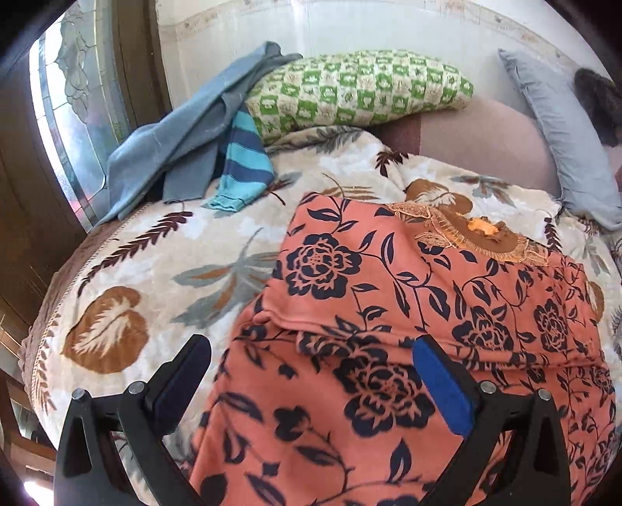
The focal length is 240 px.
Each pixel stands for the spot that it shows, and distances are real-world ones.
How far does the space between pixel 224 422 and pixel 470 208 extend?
0.441m

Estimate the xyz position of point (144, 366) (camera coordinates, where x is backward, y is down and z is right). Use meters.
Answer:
(-0.169, 0.091, -0.155)

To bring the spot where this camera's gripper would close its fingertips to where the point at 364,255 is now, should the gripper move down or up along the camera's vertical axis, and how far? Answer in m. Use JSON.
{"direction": "up", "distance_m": 0.047}

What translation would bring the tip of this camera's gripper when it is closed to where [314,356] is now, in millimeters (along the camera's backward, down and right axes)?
(-38, 31, 4)

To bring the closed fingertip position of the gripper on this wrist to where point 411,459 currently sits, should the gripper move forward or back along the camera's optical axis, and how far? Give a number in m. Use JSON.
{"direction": "back", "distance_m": 0.023}

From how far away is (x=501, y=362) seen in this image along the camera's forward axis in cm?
14.7

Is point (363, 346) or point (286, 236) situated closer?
point (363, 346)

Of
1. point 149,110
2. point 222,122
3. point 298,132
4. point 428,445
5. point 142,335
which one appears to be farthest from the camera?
point 149,110

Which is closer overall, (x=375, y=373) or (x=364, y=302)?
(x=375, y=373)

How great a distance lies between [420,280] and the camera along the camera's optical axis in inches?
7.99

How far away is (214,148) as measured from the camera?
15.00 inches

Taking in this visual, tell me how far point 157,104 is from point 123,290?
3.094 feet

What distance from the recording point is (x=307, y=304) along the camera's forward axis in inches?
7.80

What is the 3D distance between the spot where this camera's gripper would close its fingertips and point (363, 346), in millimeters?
65

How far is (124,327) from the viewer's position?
19.2cm

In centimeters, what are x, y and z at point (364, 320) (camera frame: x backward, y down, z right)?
(-18.7, 4.2, 4.4)

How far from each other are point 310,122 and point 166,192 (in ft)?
1.017

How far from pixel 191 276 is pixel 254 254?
7.9 centimetres

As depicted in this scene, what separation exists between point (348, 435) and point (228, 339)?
0.405 feet

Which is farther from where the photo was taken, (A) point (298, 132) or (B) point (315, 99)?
(A) point (298, 132)

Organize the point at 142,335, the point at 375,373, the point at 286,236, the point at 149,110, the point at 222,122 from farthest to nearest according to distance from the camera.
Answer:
the point at 149,110, the point at 222,122, the point at 286,236, the point at 142,335, the point at 375,373

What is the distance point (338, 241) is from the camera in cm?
24.3

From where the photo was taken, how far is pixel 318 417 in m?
0.135

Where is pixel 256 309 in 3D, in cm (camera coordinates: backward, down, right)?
(-19.9, 3.6, -4.6)

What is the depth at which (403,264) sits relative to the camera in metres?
0.215

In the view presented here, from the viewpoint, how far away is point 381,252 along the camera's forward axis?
0.754 feet

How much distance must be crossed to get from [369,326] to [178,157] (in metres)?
0.413
